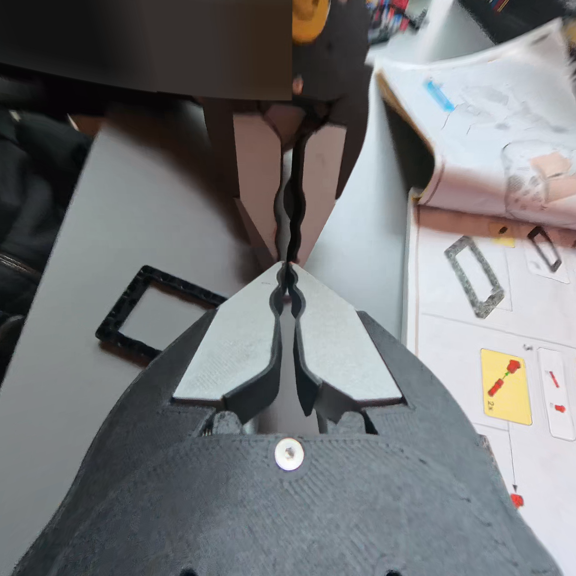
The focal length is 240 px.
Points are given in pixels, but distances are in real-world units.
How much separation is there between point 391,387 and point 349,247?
14.2cm

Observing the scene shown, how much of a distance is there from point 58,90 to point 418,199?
0.402 m

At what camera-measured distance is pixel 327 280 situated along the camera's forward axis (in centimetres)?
18.4

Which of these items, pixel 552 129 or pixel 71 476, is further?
pixel 552 129

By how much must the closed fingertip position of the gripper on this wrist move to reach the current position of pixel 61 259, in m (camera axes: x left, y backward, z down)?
(0.166, -0.025, -0.007)

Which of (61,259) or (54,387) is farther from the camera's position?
(61,259)

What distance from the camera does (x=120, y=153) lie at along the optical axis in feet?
0.716

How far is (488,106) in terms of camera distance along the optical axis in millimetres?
240

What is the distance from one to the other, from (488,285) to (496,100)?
213 mm

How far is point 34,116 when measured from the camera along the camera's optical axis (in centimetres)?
18.9

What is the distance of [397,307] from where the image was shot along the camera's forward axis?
0.587 feet

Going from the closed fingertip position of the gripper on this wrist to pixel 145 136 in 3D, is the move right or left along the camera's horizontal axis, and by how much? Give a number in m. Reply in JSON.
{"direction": "left", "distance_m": 0.133}

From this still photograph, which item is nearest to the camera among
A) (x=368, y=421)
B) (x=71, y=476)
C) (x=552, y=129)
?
(x=368, y=421)

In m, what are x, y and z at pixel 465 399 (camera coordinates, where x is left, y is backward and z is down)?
(-0.114, -0.154, 0.071)

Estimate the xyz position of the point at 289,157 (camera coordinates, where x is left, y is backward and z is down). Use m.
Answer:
(-0.002, -0.230, -0.124)

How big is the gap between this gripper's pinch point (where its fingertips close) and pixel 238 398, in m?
0.099

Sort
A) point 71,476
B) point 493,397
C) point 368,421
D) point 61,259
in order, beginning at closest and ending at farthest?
point 368,421 < point 71,476 < point 493,397 < point 61,259

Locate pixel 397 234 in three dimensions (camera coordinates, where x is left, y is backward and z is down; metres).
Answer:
(-0.091, -0.202, -0.044)

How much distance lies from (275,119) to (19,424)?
0.766ft

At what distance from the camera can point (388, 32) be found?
0.307 metres

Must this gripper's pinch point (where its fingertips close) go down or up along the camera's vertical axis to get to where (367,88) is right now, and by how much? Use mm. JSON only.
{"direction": "up", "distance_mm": 96}

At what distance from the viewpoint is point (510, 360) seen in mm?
164

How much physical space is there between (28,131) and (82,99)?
5.37 inches

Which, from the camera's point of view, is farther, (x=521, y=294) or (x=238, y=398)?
(x=521, y=294)

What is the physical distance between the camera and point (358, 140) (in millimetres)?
143

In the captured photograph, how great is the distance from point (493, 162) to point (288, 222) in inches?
6.17

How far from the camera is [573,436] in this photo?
5.91 inches
